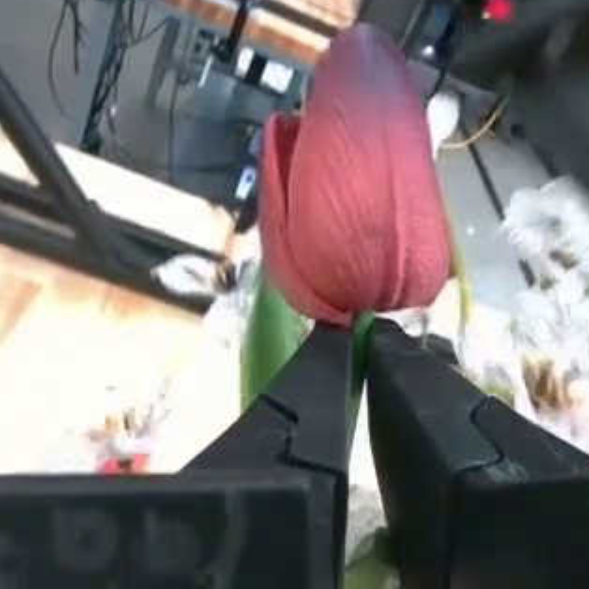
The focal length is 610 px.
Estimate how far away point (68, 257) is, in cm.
52.7
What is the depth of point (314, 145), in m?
0.109
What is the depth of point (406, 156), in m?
0.106
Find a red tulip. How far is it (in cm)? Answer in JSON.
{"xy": [355, 226], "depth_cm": 10.2}
